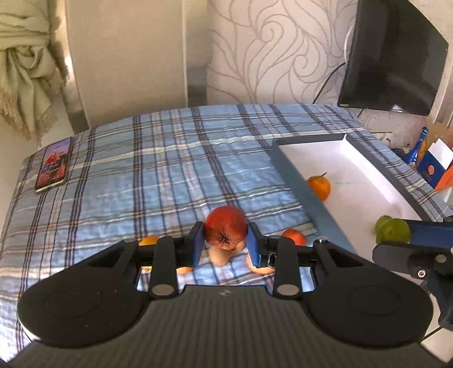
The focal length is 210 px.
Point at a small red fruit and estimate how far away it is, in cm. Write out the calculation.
Position in the image: (225, 225)
Edges: (224, 248), (227, 205)
Size in pixels = √((227 − 224)² + (248 − 205)²) = 43 px
Physical size ≈ 2.9 cm
Distance from the camera = focal length × physical size / size in pixels = 210 × 2.9 / 43 = 14.2 cm
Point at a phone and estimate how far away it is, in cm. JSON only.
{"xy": [54, 165], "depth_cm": 31.6}
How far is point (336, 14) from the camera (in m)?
0.46
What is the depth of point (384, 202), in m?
0.28
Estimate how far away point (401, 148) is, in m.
1.04
